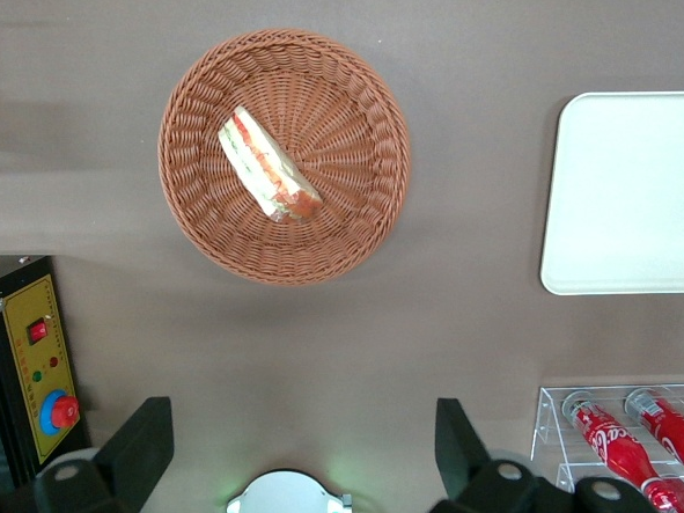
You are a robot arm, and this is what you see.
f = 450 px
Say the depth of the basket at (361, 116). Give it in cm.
55.1 cm

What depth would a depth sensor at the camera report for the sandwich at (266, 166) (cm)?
47.9 cm

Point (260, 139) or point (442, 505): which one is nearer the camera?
point (442, 505)

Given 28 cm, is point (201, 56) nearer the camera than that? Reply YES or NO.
NO

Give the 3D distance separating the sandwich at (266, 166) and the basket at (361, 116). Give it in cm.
14.8 cm

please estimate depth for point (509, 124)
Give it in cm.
56.6 cm

